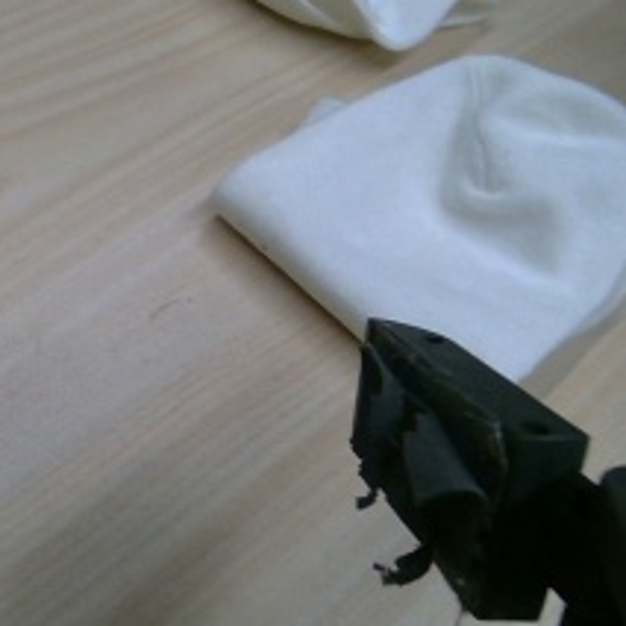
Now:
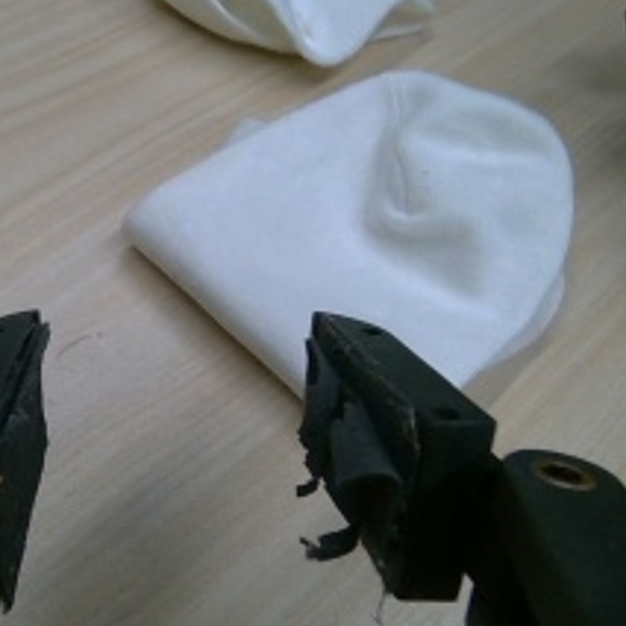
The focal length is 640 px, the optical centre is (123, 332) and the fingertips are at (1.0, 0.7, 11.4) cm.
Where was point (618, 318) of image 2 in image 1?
out of view
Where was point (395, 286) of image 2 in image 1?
[475, 261]
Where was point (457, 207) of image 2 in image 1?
[537, 186]
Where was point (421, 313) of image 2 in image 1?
[502, 286]
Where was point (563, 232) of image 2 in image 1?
out of view
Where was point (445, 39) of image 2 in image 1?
[507, 28]
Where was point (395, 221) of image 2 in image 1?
[474, 199]
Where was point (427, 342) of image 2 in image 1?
[510, 312]
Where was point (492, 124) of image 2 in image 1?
[571, 108]
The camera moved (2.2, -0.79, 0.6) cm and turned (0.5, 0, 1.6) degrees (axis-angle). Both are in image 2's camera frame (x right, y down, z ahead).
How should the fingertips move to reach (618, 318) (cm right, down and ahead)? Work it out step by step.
Same point in image 1: out of view, so can't triangulate
Depth ≈ 16.7 cm
Right of the camera ≈ 13.1 cm
Down from the camera ≈ -0.4 cm
Offset = (right, down, depth) - fingertips = (13.1, -0.4, 16.7) - (1.0, 0.7, 11.4) = (12.1, -1.1, 5.3) cm
Would closing now pinch that exact spot? no
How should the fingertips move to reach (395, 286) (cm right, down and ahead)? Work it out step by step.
Same point in image 1: (475, 261)
Lens distortion: small
Without the rotation = (475, 261) rotated by (-0.5, 0, -1.6) degrees = (473, 257)
Parallax in x = 473 - 395 = 78 px
Pixels from centre = 473 - 123 = 350 px
Depth = (focal length · move right - pixels from centre · move ahead) / parallax = (640 · 2.2 - 350 · 0.6) / 78 = (1408 - 210) / 78 = 1198 / 78 = 15.4 cm
Right of the camera = (x - centre x) · depth / focal length = (395 - 123) · 15.4 / 640 = 6.5 cm
Down from the camera = (y - centre y) · depth / focal length = (286 - 332) · 15.4 / 640 = -1.1 cm
Offset = (right, down, depth) - fingertips = (6.5, -1.1, 15.4) - (1.0, 0.7, 11.4) = (5.5, -1.8, 4.0) cm
Would closing now pinch that exact spot? no
